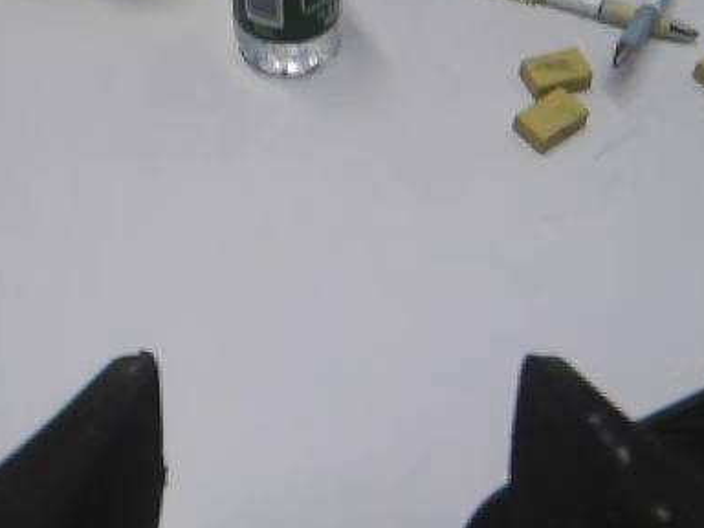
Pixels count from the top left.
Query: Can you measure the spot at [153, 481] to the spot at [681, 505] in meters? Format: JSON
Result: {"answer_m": 0.062}
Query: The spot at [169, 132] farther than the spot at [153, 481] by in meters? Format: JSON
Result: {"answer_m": 0.335}
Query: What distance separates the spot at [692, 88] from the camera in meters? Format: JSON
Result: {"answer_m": 0.477}
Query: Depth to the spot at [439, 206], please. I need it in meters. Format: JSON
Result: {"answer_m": 0.431}
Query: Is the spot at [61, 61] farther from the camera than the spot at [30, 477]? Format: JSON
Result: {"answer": true}
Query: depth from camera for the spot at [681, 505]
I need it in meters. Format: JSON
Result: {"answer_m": 0.086}
